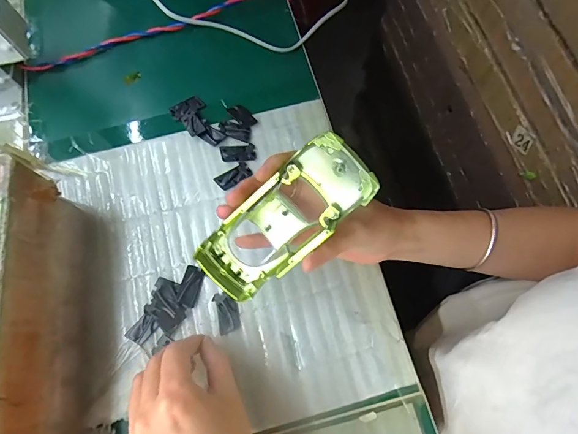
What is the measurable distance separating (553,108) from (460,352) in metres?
0.344

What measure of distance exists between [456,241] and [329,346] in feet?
0.459

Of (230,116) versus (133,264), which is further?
(230,116)

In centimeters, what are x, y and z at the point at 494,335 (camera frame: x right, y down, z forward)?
(14.0, 8.0, 24.9)

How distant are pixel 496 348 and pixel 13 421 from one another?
0.303 m

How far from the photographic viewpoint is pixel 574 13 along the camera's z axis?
1.330 feet

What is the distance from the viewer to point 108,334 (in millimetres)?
311

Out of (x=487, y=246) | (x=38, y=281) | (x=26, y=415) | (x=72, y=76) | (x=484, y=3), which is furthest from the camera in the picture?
(x=484, y=3)

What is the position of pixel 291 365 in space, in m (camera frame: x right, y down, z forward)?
(0.002, 0.120, 0.295)

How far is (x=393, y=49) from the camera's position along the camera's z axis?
0.866 metres

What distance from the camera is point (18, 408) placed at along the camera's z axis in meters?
0.220

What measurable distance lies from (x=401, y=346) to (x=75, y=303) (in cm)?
26.9

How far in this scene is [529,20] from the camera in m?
0.456

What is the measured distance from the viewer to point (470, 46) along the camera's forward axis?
0.576 meters

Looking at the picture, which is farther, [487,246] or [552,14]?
[552,14]

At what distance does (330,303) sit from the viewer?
0.309 meters

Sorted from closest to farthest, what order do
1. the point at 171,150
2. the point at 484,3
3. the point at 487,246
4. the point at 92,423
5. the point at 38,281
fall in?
the point at 38,281, the point at 92,423, the point at 487,246, the point at 171,150, the point at 484,3

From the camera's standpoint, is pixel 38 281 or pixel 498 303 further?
pixel 498 303

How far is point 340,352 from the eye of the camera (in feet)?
0.972

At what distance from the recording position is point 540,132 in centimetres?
48.4

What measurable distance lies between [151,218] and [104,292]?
0.075m

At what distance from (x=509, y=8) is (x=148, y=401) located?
0.601m

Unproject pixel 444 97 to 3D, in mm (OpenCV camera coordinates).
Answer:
(297, -228, 701)
